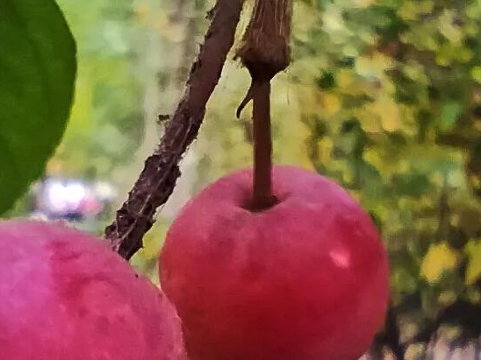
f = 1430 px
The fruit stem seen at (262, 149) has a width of 0.2 centimetres.
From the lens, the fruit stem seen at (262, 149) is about 14.7 centimetres away.
